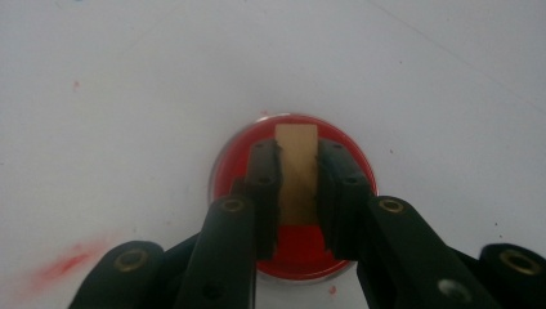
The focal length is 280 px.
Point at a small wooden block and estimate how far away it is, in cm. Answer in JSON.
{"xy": [296, 137], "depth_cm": 10.3}
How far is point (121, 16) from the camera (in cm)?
16.2
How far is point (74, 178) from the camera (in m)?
0.132
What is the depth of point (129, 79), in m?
0.151
